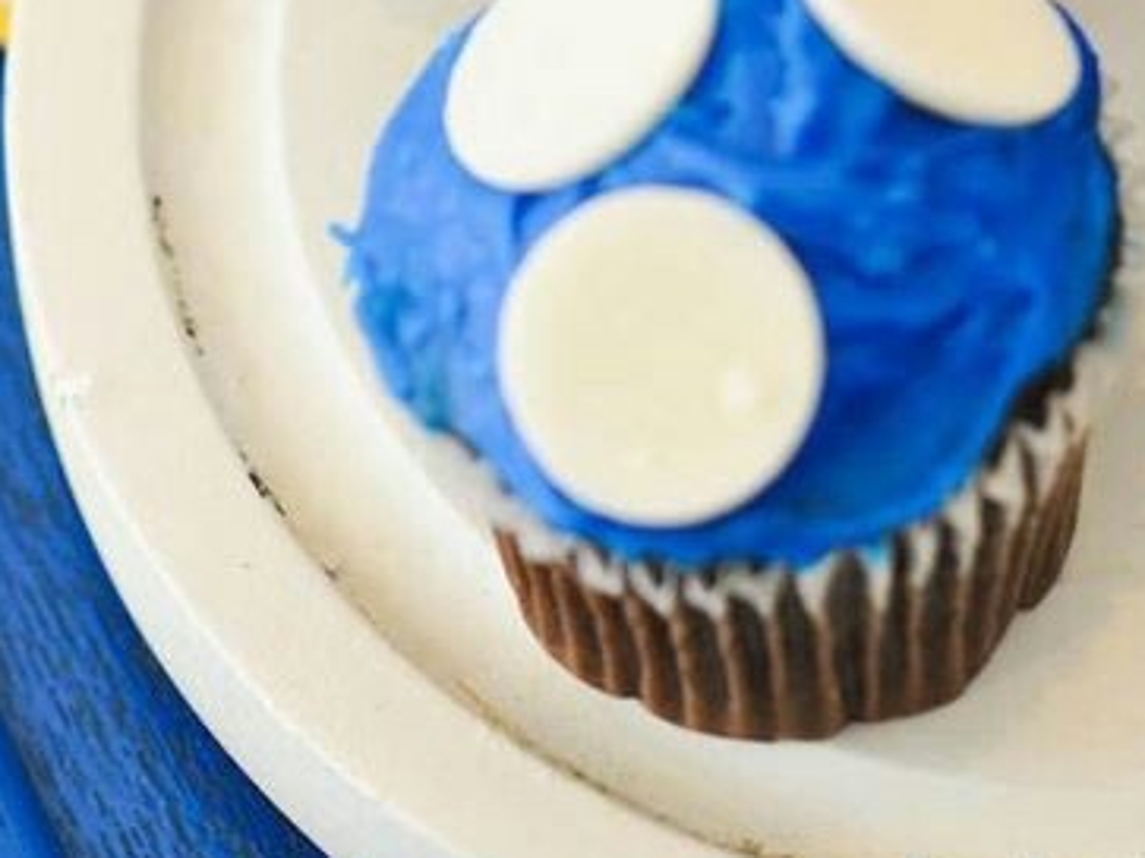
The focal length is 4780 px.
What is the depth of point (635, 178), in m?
0.40
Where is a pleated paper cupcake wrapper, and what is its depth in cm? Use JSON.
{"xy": [843, 594], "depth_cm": 41.1}
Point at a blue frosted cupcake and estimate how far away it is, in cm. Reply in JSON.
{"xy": [755, 301], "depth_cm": 39.6}
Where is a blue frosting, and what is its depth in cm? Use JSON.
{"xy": [856, 219], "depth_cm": 39.8}
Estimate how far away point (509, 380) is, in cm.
39.7
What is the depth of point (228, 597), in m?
0.44
